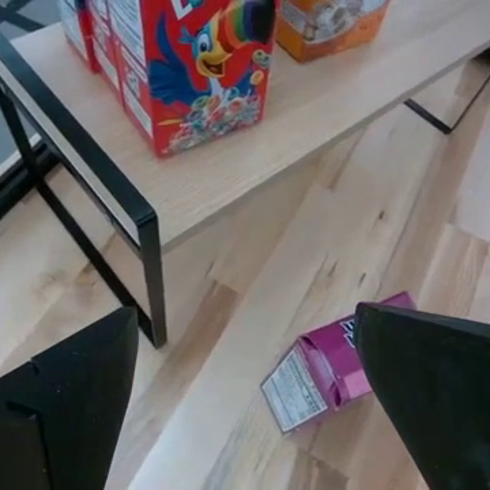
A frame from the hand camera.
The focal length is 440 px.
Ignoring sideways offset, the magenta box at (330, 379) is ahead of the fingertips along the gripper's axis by 96mm.
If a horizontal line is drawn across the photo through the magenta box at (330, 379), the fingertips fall above it.
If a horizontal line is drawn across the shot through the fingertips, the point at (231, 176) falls above it.
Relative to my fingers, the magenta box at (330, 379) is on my right.
